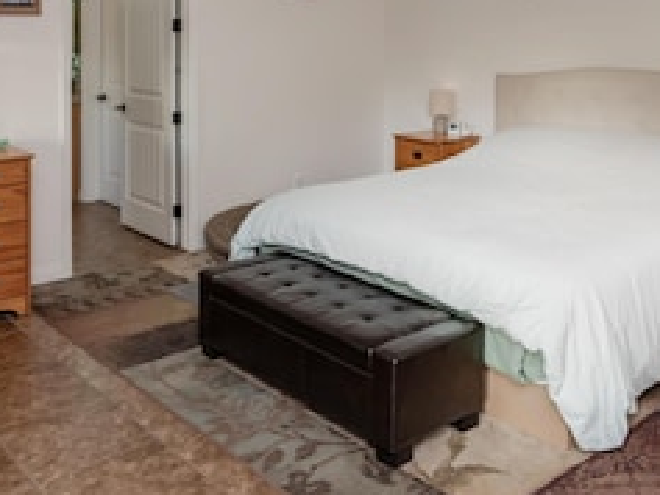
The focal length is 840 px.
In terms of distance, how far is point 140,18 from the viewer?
5.98 meters

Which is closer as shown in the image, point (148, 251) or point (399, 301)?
point (399, 301)

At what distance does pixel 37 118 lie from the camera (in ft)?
15.6

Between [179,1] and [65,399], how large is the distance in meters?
2.98

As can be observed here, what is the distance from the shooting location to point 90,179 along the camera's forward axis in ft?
24.3

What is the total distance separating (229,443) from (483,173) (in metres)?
2.05

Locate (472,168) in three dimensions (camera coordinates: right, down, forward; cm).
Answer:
(77, -44, 448)

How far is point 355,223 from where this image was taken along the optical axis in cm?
352

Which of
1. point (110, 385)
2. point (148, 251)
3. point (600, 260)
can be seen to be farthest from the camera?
point (148, 251)

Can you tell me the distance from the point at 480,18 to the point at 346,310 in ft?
10.7

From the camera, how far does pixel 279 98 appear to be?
588 cm

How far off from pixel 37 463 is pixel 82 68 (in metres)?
5.18

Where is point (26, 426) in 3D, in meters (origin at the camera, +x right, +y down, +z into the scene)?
(-1.12, 0.65, 3.18)

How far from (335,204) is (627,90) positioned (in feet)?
7.01

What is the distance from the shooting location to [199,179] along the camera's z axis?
18.3 ft

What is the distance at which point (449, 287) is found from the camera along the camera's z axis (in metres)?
3.07

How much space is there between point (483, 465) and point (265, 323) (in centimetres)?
98

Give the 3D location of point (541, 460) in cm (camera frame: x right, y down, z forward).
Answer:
(72, 72, 292)

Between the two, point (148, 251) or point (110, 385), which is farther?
point (148, 251)

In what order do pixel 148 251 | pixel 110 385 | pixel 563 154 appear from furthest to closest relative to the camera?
pixel 148 251 → pixel 563 154 → pixel 110 385

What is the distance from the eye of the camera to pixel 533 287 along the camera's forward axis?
2848mm

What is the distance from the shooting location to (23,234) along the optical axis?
428 centimetres
